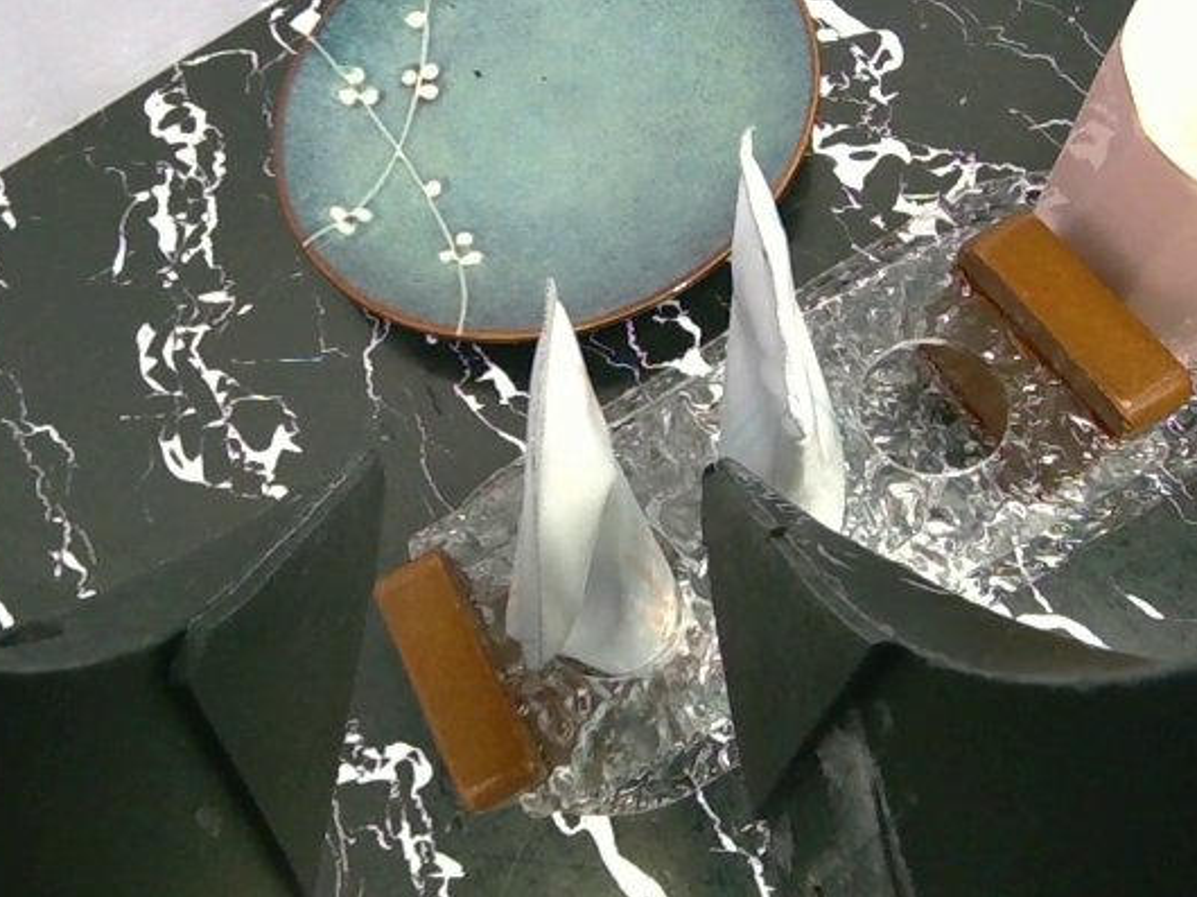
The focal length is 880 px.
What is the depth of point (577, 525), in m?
0.116
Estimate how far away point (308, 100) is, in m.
0.363
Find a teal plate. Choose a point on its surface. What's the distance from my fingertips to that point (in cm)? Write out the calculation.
Where the fingertips would meet: at (538, 482), depth ≈ 14.9 cm
Teal plate: at (518, 109), depth ≈ 35.8 cm
Ahead = object depth − fingertip depth = 35.8 − 14.9 = 20.9 cm
Right of the fingertips ≈ -1.1 cm
Down from the fingertips ≈ -12.4 cm
Distance = √(ahead² + right² + down²) = √(20.9² + (-1.1)² + (-12.4)²) = 24.3 cm
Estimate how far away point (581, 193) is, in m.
0.335
